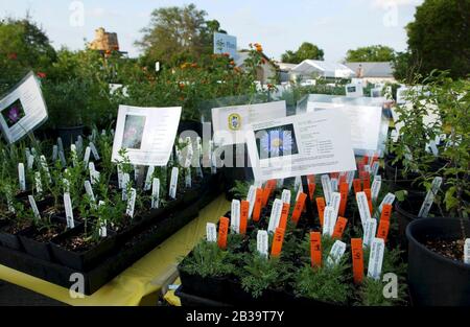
> How far is the photo of pink flower on sign at pixel (133, 132) located from the laminated information card at pixel (301, 145)?
55 centimetres.
> camera to the photo of pink flower on sign at pixel (133, 132) distance pls
146 centimetres.
> What depth would a depth sensor at the camera report for the photo of purple flower on sign at pixel (276, 141)?
124 centimetres.
> Based on this photo, what's the distance between the photo of purple flower on sign at pixel (276, 141) and the spot at (171, 277)?
45 centimetres.
> Depth reading at the laminated information card at pixel (301, 145)?
122 centimetres.
> For this image, determine the depth of the spot at (99, 253).
115 centimetres.
> How far is the spot at (95, 250) from me, looking through this camera?
113 centimetres.
